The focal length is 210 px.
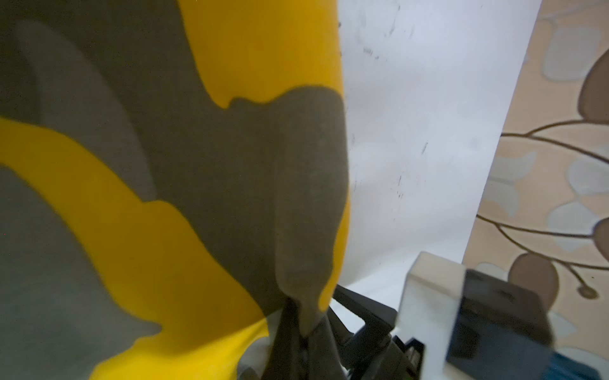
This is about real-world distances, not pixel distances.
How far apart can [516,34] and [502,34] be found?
0.108 ft

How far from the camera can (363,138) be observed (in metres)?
0.183

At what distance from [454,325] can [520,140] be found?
39.6cm

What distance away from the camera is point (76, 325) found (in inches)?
3.18

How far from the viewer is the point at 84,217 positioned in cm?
7.7

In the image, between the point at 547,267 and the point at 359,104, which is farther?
the point at 547,267

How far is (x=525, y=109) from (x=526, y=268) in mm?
248

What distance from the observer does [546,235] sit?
333mm

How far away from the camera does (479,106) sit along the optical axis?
254 mm

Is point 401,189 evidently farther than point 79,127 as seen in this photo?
Yes

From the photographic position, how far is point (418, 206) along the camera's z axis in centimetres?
25.3

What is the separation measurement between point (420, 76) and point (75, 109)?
9.14 inches

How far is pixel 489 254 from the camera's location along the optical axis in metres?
0.395

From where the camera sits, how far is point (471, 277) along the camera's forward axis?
9.8 centimetres

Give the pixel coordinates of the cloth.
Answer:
[197, 165]

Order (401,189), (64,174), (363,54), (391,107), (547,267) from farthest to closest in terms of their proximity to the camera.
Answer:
(547,267), (401,189), (391,107), (363,54), (64,174)

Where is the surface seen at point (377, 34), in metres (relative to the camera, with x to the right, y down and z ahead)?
(0.056, -0.110, 0.160)

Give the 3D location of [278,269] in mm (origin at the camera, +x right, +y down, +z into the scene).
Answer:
(-10, 31, 89)
